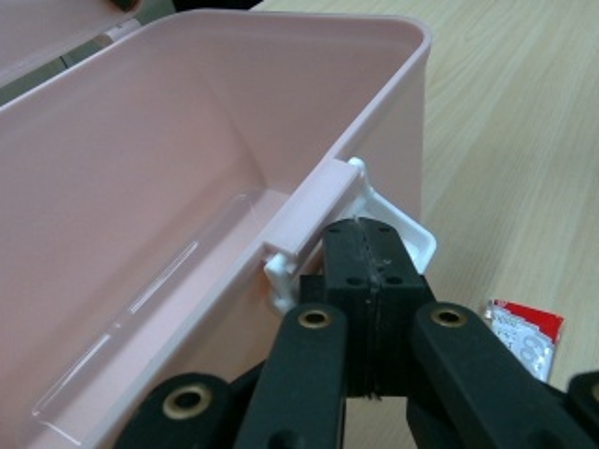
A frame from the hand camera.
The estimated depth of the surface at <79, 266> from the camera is 9.0 inches.
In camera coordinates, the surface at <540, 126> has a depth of 11.7 inches.
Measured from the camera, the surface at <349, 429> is 7.1 inches away.
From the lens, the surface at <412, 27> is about 6.3 inches away.
